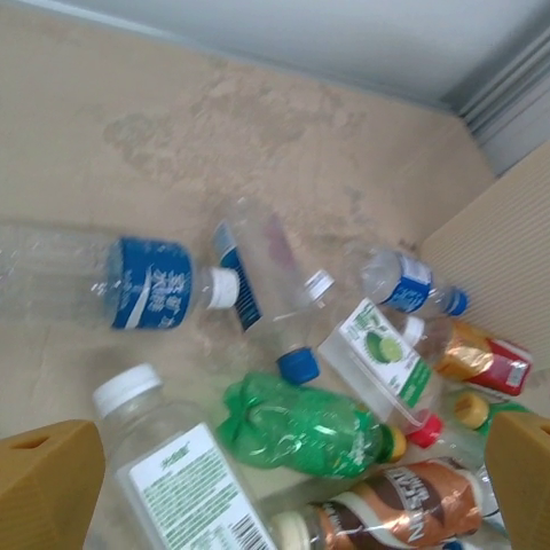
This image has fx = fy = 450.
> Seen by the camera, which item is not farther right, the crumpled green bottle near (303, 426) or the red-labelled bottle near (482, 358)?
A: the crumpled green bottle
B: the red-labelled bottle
A
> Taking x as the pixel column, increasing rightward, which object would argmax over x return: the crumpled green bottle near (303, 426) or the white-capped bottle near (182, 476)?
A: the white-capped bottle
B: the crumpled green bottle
B
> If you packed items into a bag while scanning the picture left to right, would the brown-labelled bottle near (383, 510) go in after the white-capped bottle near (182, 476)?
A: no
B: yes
B
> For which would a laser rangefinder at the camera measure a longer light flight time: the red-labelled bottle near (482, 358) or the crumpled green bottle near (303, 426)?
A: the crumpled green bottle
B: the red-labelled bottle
B
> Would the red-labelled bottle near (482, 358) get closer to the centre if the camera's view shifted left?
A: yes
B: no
B
